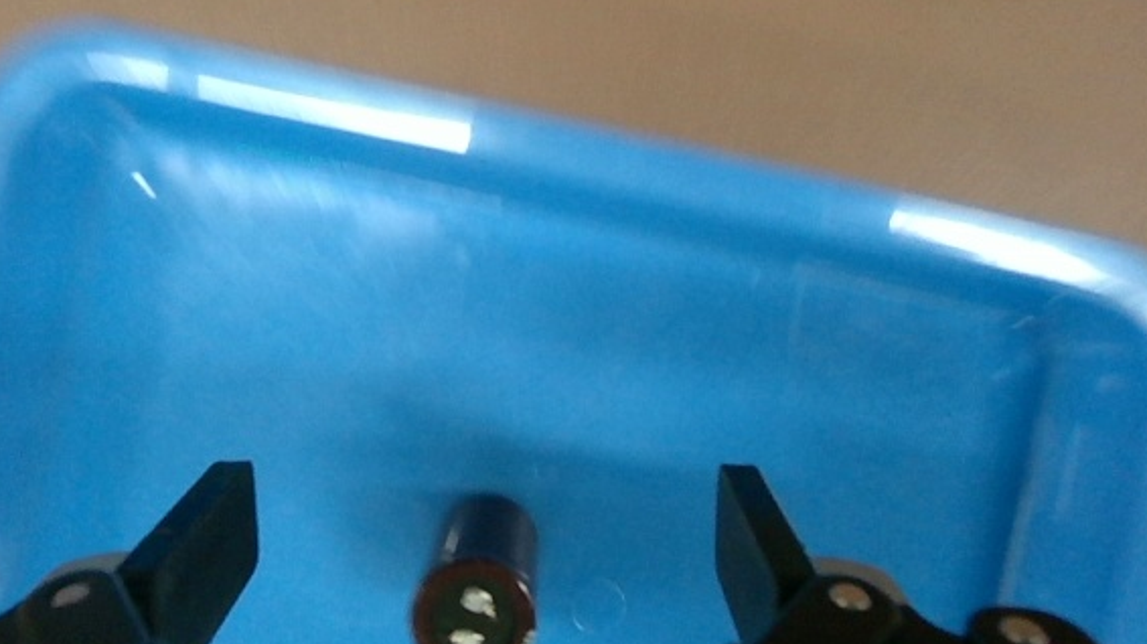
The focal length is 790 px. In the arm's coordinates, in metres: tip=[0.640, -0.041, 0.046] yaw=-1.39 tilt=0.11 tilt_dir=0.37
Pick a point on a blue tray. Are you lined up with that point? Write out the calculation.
Blue tray: at (392, 294)
Spot straight below the gripper: (503, 438)
Error right in the picture ≈ -0.030 m
Error up in the picture ≈ 0.041 m
Picture right, in the arm's axes = (cos(yaw), sin(yaw)) = (cos(-1.39), sin(-1.39)) = (0.180, -0.984)
Picture up, in the arm's axes = (-sin(yaw), cos(yaw)) = (0.984, 0.180)
Move = error right × picture right + error up × picture up = -0.030 × (0.180, -0.984) + 0.041 × (0.984, 0.180) = (0.035, 0.037) m
Goal = tip + move = (0.640, -0.041) + (0.035, 0.037) = (0.675, -0.004) m
Distance to move = √(0.035² + 0.037²) = 0.051 m
Lined up (within 0.02 m)? 0.051 ≥ 0.02, so no
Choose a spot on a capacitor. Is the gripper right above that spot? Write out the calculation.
Capacitor: at (473, 610)
Spot straight below the gripper: (503, 438)
Error right in the picture ≈ -0.002 m
Error up in the picture ≈ -0.019 m
Picture right, in the arm's axes = (cos(yaw), sin(yaw)) = (cos(-1.39), sin(-1.39)) = (0.180, -0.984)
Picture up, in the arm's axes = (-sin(yaw), cos(yaw)) = (0.984, 0.180)
Move = error right × picture right + error up × picture up = -0.002 × (0.180, -0.984) + (-0.019) × (0.984, 0.180) = (-0.019, -0.001) m
Goal = tip + move = (0.640, -0.041) + (-0.019, -0.001) = (0.621, -0.042) m
Distance to move = √((-0.019)² + (-0.001)²) = 0.019 m
Lined up (within 0.02 m)? 0.019 < 0.02, so yes
